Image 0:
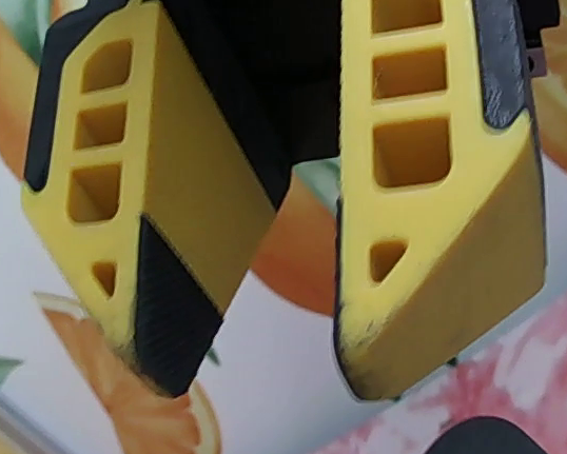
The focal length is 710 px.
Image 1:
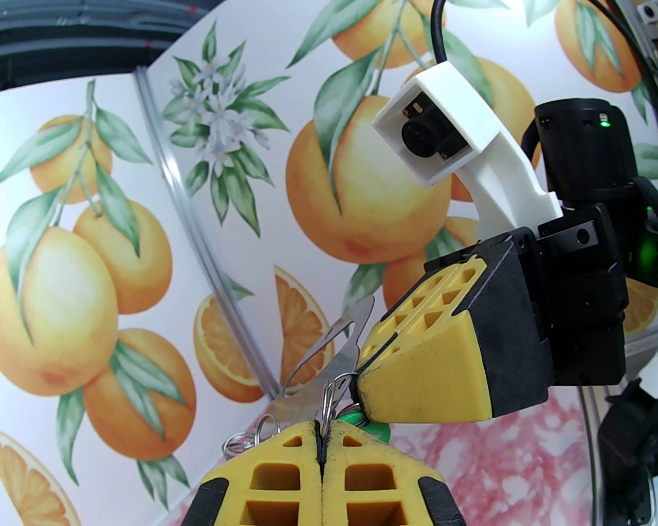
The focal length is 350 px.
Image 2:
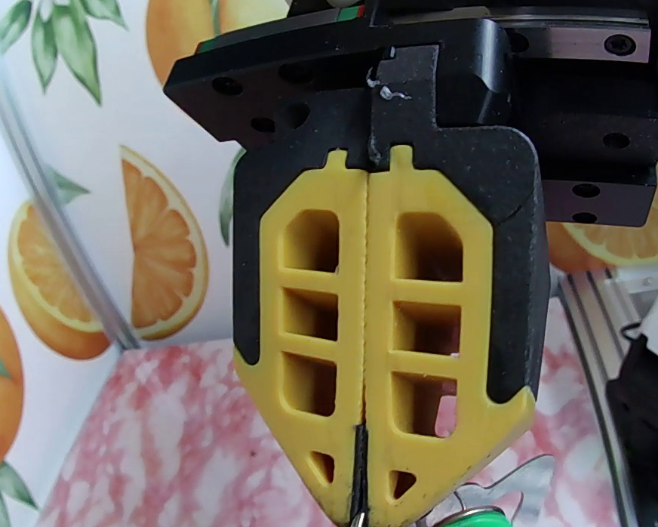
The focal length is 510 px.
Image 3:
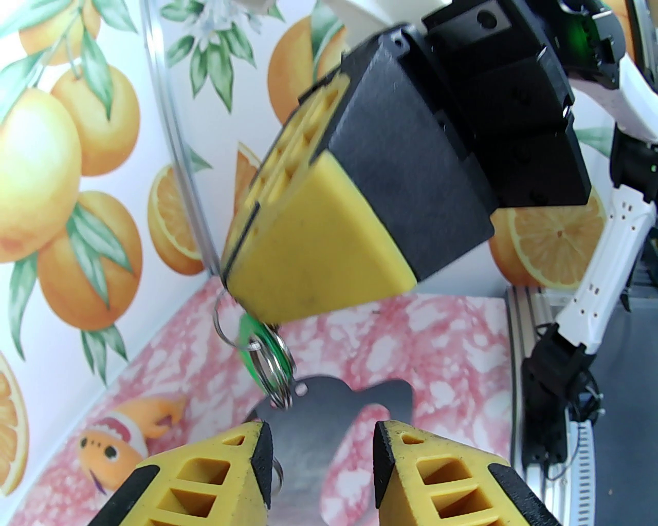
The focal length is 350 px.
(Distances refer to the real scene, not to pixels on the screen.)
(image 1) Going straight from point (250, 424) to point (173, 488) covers 10.9 in.
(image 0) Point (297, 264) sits 27.8 in from the camera.
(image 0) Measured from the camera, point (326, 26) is 5.5 in away.
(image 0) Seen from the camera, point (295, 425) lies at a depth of 31.4 in.
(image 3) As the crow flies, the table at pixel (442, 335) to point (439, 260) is 21.5 in.
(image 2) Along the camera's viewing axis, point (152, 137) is 25.5 in out.
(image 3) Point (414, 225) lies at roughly 2.9 in from the camera.
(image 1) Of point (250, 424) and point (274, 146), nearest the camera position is point (274, 146).
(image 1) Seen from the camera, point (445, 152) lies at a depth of 5.2 in.
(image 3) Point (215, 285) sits 32.9 in from the camera.
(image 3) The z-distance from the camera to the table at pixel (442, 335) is 22.6 in.
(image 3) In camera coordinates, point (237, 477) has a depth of 2.4 in.
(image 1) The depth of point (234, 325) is 32.2 in.
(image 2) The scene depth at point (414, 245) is 3.1 in.
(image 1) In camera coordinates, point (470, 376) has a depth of 3.4 in.
